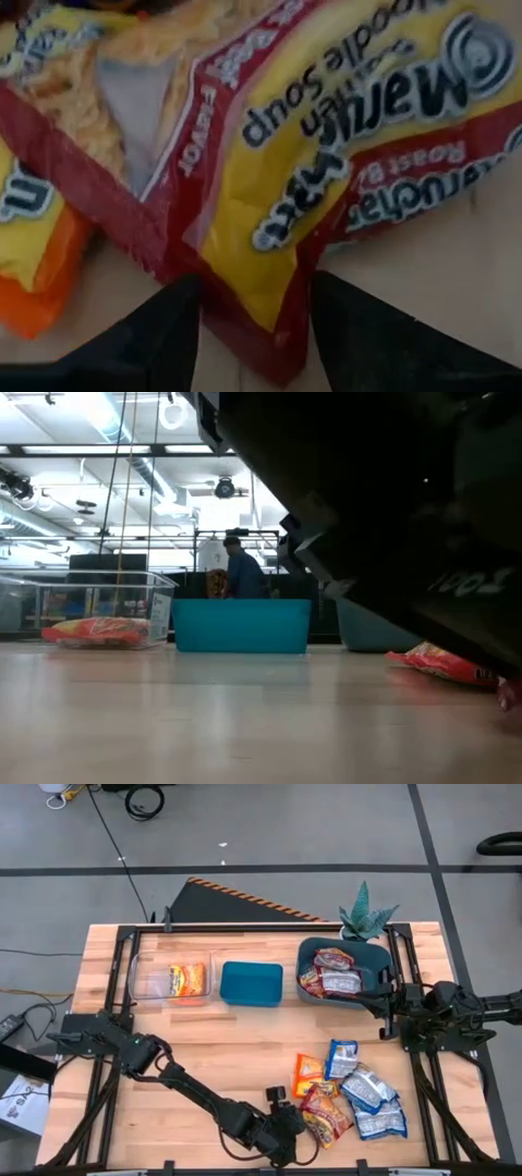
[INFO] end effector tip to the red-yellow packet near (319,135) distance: 2in
